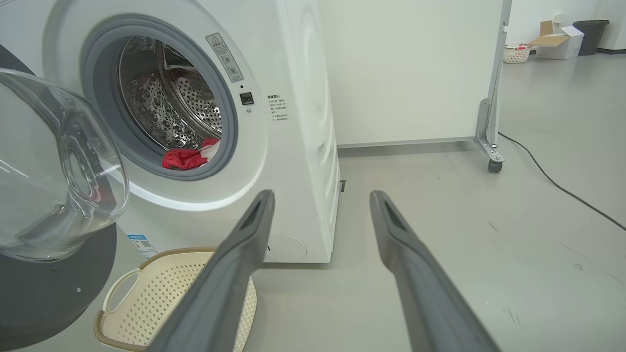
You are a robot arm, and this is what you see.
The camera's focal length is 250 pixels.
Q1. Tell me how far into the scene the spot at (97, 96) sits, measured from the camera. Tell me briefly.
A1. Its depth is about 445 mm.

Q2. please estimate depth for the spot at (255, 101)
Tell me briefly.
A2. The camera is 392 mm from the spot at (255, 101).

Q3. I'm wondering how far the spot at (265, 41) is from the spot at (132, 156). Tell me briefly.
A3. The distance is about 381 mm.

